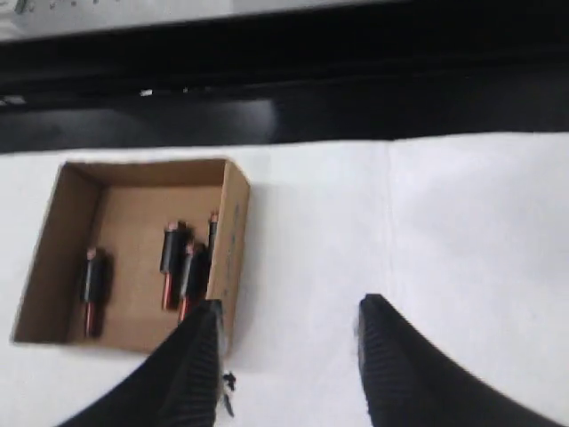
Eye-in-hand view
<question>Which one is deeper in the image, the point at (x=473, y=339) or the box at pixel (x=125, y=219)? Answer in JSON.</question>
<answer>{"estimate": "box at pixel (x=125, y=219)"}</answer>
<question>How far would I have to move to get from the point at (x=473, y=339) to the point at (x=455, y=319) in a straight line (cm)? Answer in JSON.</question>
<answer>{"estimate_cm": 1.6}</answer>
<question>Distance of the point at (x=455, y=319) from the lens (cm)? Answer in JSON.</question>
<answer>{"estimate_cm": 30.0}</answer>
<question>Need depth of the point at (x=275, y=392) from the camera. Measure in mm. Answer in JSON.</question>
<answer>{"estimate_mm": 311}</answer>
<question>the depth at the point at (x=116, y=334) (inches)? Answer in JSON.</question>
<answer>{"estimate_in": 13.8}</answer>
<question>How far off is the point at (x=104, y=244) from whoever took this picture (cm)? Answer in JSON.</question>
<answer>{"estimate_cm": 38.8}</answer>
